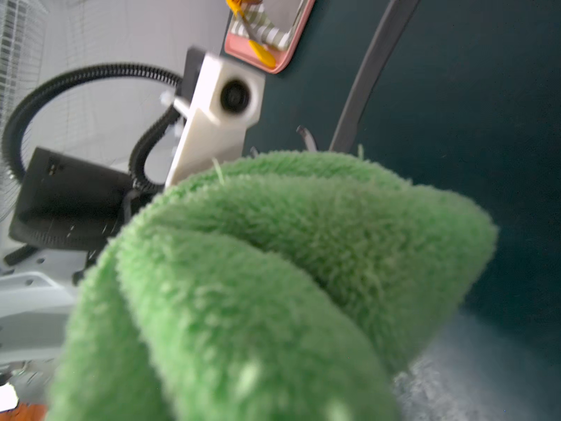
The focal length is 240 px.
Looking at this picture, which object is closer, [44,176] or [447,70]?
[44,176]

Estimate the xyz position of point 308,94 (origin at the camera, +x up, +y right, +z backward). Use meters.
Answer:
(0.152, 0.040, -0.331)

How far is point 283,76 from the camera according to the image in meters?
0.384

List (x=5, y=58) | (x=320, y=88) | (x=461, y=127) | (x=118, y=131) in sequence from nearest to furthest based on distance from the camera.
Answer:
(x=461, y=127) < (x=320, y=88) < (x=5, y=58) < (x=118, y=131)

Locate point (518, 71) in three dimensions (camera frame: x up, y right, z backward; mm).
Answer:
(94, 172, -167)

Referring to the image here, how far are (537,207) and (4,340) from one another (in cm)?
52.7

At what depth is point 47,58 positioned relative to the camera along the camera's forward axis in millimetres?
497

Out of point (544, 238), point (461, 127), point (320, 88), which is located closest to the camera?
point (544, 238)

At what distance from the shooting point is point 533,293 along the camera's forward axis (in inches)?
5.83

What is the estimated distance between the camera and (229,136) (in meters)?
0.132

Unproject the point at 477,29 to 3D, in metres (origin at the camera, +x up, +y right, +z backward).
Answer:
(0.138, 0.161, -0.190)

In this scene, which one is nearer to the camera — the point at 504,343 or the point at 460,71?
the point at 504,343

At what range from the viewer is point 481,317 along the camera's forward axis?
6.50 inches

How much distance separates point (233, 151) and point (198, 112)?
2.8 cm

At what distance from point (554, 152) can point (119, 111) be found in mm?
757

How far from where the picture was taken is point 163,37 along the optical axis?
588 mm

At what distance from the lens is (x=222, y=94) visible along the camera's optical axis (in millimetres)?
118

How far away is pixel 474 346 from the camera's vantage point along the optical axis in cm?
16.6

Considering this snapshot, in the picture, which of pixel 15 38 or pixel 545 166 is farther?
pixel 15 38

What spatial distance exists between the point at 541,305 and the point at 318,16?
1.278 feet

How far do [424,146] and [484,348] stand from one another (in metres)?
0.149

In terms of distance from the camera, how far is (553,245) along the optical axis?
5.70 inches

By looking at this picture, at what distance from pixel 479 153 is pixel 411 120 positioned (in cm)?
6.3
